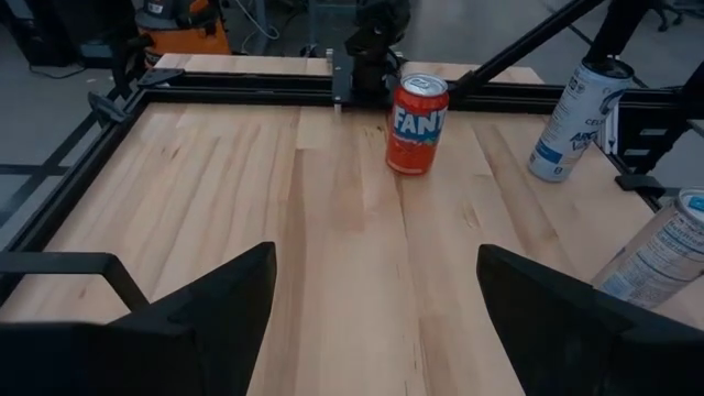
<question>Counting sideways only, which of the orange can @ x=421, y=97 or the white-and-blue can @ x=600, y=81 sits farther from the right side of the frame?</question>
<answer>the orange can</answer>
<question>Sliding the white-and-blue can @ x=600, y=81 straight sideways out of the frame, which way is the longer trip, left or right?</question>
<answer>left</answer>
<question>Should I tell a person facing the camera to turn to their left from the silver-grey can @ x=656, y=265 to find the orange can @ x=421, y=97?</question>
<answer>no</answer>
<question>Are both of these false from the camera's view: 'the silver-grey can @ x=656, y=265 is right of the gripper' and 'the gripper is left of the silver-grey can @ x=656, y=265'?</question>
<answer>no</answer>
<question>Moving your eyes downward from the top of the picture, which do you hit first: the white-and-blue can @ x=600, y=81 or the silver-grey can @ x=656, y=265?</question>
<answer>the white-and-blue can</answer>
